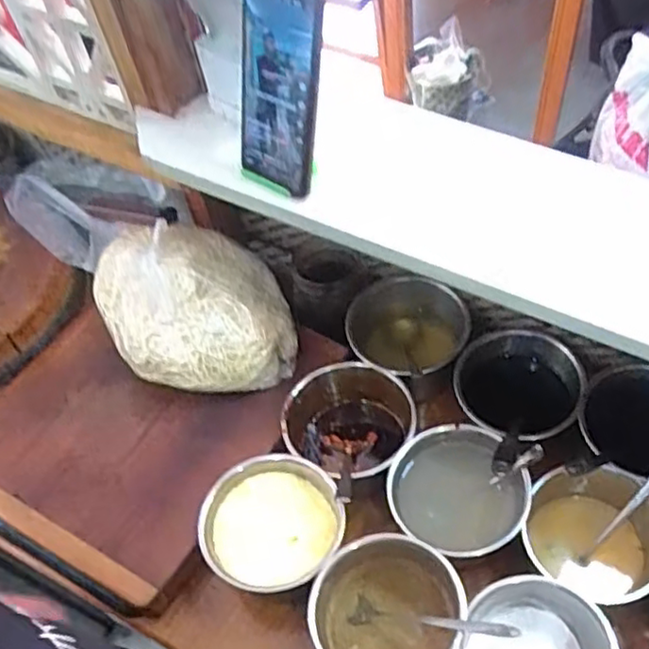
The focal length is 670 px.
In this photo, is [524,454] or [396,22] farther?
[396,22]

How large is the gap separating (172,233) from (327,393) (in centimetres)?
23.8

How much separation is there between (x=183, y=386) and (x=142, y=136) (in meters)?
0.250

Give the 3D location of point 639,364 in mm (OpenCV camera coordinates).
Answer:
(329, 42, 671)

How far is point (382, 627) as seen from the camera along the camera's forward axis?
0.604m

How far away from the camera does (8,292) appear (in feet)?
2.745

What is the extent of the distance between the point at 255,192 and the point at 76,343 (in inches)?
11.62

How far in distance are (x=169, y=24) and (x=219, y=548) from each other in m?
0.498

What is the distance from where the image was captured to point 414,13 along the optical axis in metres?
2.537

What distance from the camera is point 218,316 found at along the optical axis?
712 mm

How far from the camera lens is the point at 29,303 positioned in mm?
812

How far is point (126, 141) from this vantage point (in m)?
0.838

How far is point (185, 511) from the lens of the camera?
651 mm

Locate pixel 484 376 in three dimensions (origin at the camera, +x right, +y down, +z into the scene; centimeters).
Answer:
(17.7, 5.9, 72.4)

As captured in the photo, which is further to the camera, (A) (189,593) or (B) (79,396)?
(B) (79,396)

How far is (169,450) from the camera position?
71.0 cm

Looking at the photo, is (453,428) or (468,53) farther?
(468,53)

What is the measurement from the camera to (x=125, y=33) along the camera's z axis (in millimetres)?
681

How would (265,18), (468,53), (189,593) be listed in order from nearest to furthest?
(265,18) < (189,593) < (468,53)

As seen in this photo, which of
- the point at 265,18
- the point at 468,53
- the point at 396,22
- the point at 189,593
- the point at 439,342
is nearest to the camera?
the point at 265,18

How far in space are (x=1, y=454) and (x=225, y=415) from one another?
9.23 inches

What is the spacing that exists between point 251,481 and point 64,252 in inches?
14.30

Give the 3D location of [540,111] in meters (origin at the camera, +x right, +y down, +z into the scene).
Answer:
(0.702, -0.672, 2.215)
